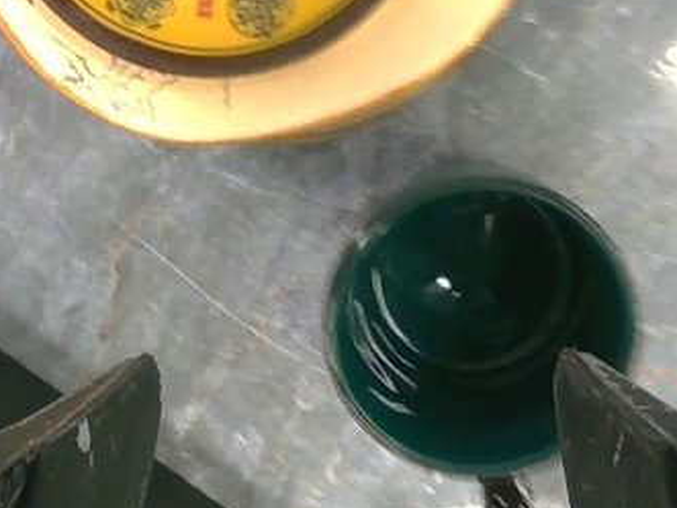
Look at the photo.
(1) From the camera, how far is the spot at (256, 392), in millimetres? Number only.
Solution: 327
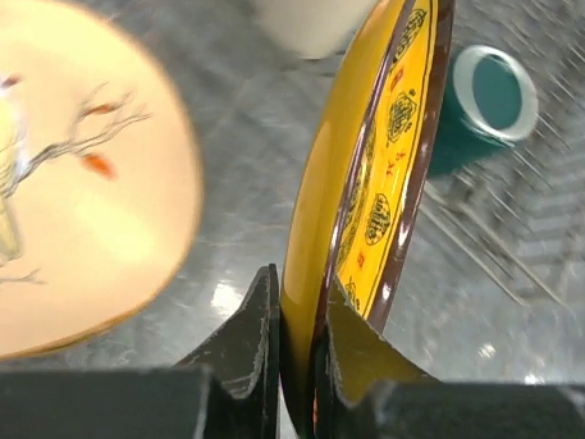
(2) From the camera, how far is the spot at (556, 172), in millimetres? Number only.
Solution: 512
